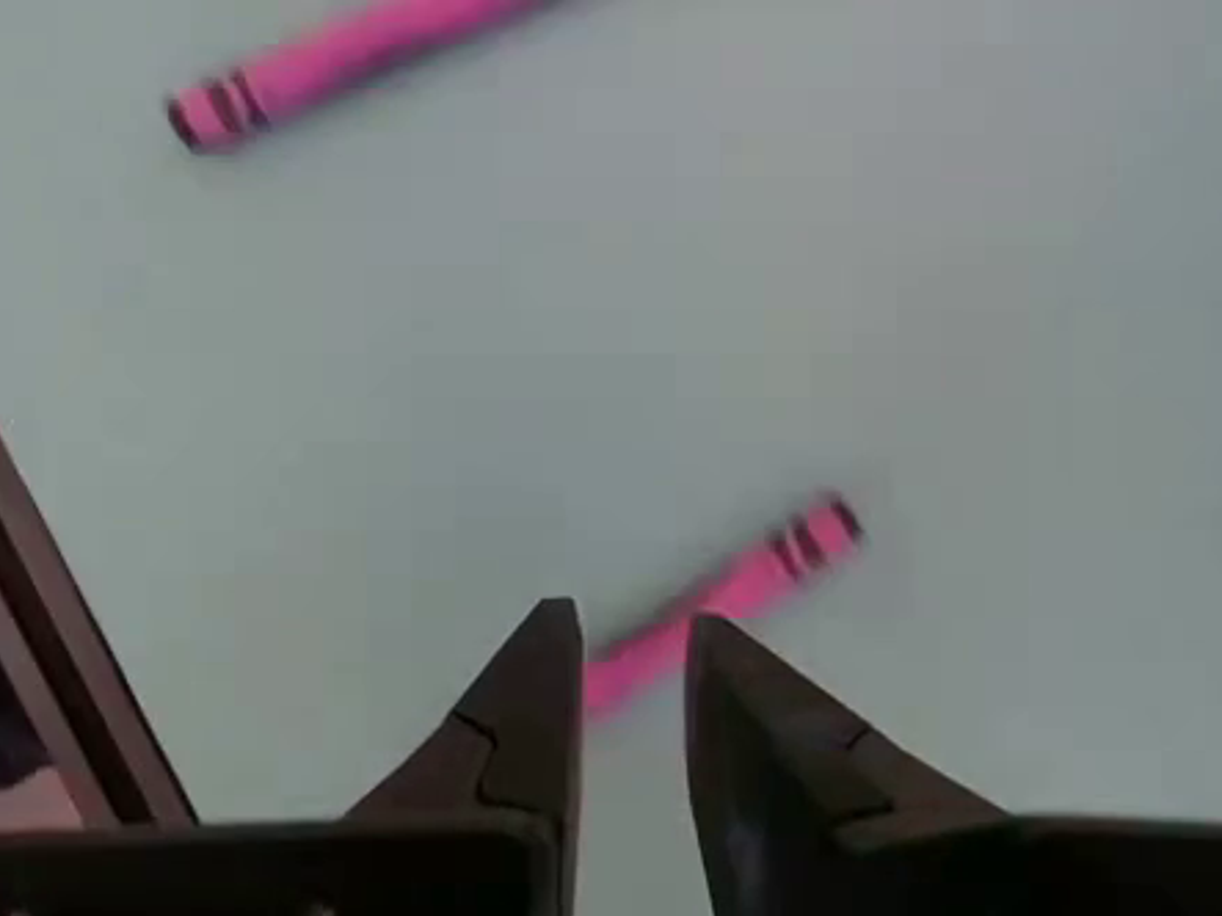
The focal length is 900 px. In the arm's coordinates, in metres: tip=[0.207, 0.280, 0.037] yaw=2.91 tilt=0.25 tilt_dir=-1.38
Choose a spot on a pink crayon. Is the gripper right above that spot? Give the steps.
Pink crayon: at (809, 547)
Where the gripper would land: (638, 580)
Gap right in the picture ≈ 0.027 m
Gap up in the picture ≈ 0.005 m
Picture right, in the arm's axes = (cos(yaw), sin(yaw)) = (cos(2.91), sin(2.91)) = (-0.973, 0.230)
Picture up, in the arm's axes = (-sin(yaw), cos(yaw)) = (-0.230, -0.973)
Move = gap right * picture right + gap up * picture up = 0.027 * (-0.973, 0.230) + 0.005 * (-0.230, -0.973) = (-0.027, 0.001) m
Target = tip + move = (0.207, 0.280) + (-0.027, 0.001) = (0.180, 0.281) m
Length of the move = sqrt((-0.027)^2 + 0.001^2) = 0.027 m
Lined up (within 0.02 m)? 0.027 >= 0.02, so no
